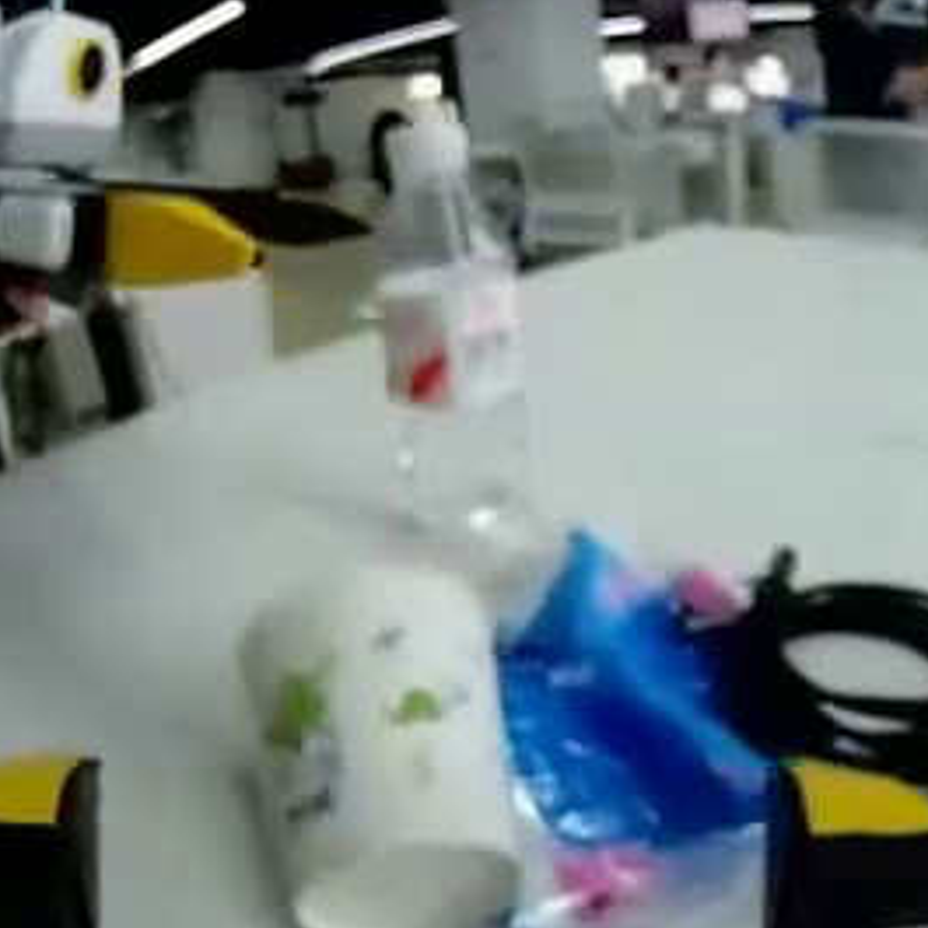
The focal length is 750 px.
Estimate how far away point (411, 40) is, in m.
5.050
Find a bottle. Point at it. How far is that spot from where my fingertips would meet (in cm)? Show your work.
Where the fingertips would meet: pixel (483, 749), depth ~ 12.8 cm
Bottle: pixel (442, 257), depth ~ 28.5 cm
Forward = object depth - fingertip depth = 28.5 - 12.8 = 15.7 cm
Right of the fingertips ~ -0.3 cm
Down from the fingertips ~ -12.9 cm
Straight-line distance = sqrt(forward**2 + right**2 + down**2) = sqrt(15.7**2 + (-0.3)**2 + (-12.9)**2) = 20.3 cm
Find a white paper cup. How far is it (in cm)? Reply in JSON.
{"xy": [372, 691], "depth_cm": 16.2}
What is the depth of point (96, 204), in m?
0.198
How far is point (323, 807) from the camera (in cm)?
14.2
